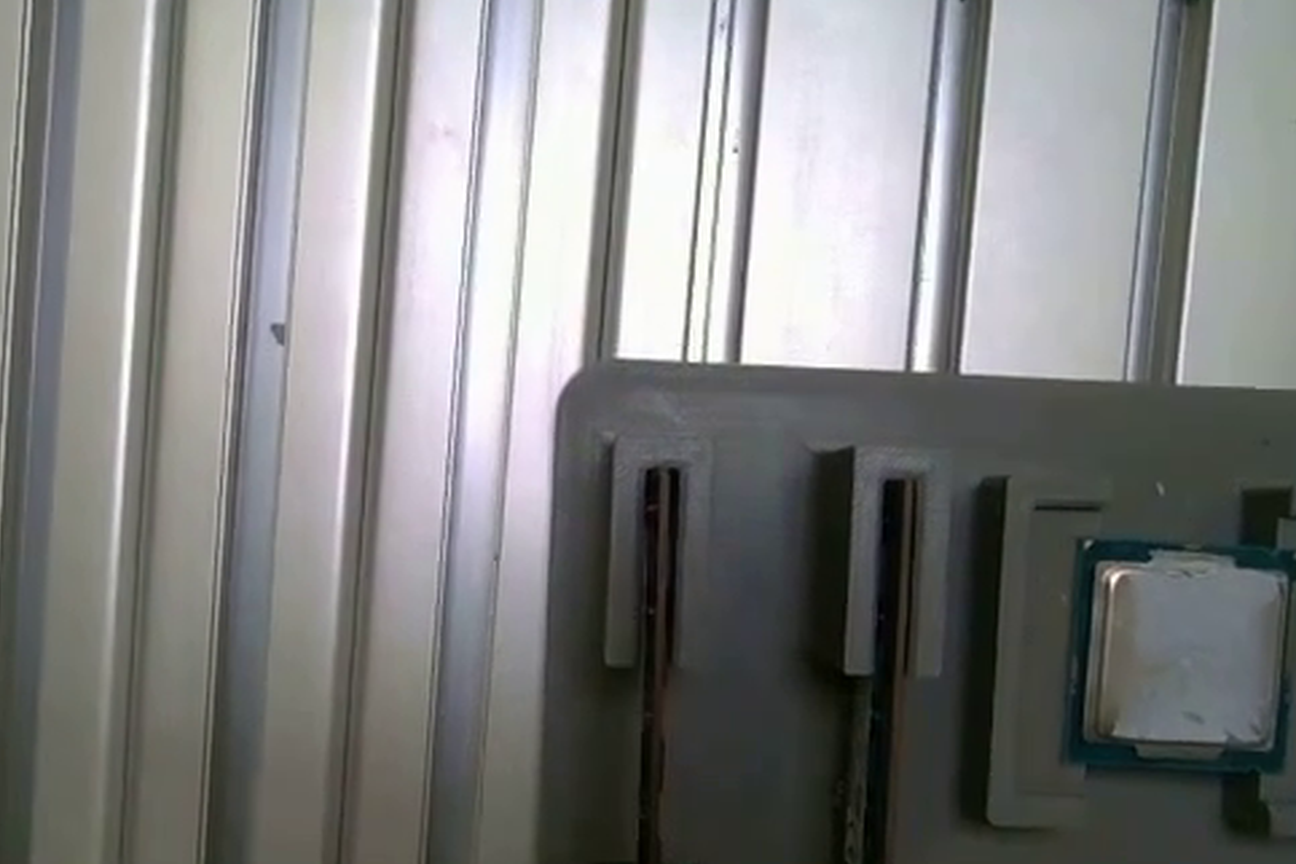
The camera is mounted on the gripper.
Measured side to side, is the square processor chip larger than 3 in?
Answer: No.
